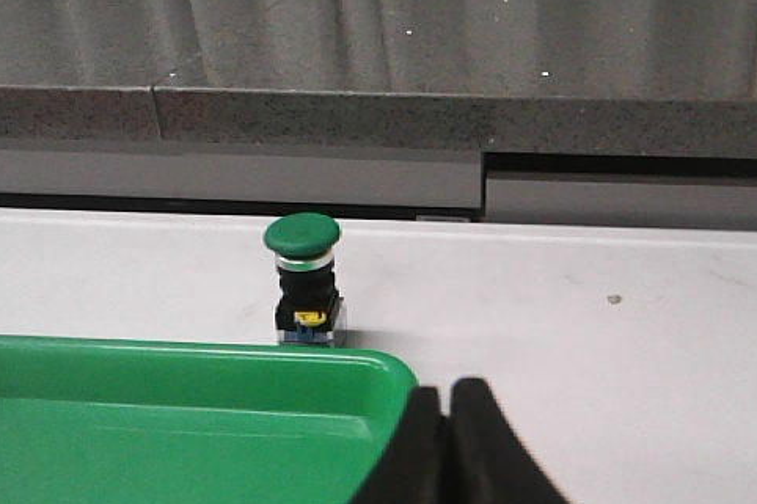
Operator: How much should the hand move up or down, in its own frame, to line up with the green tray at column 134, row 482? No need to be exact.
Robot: 15 cm down.
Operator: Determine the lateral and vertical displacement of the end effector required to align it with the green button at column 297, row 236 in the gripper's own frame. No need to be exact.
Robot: 8 cm left, 7 cm down.
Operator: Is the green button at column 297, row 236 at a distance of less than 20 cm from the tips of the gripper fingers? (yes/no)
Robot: No.
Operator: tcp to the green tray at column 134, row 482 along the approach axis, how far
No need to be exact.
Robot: 18 cm.
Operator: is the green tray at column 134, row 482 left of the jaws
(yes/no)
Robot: Yes.
